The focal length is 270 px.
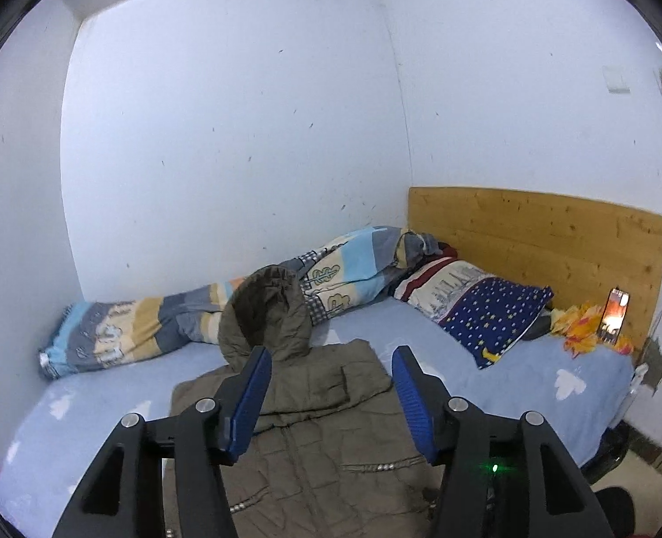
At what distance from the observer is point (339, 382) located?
526mm

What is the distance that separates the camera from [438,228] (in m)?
1.29

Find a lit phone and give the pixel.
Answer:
(615, 315)

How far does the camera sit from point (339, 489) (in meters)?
0.31

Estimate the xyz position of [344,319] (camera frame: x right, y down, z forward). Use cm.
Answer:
(4.8, 17.7, 93.8)

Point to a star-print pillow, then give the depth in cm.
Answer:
(497,316), 66.4 cm

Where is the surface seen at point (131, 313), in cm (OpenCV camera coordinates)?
(-81.6, 17.0, 88.0)

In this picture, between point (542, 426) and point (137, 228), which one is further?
point (137, 228)

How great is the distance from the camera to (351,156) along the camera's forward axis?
134.6 cm

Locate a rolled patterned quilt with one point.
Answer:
(180, 312)

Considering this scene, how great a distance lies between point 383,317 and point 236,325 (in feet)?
1.64

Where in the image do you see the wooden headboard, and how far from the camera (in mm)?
(537, 233), 748 mm

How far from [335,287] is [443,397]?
34.62 inches

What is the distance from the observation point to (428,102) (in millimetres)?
1167

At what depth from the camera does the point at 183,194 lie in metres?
1.13

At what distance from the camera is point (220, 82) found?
40.65 inches

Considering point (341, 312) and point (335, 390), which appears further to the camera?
point (341, 312)

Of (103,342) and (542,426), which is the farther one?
(103,342)

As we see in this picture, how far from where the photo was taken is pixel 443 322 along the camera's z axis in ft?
2.64

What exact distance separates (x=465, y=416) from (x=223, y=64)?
1.56m

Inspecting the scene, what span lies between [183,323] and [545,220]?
1297 mm
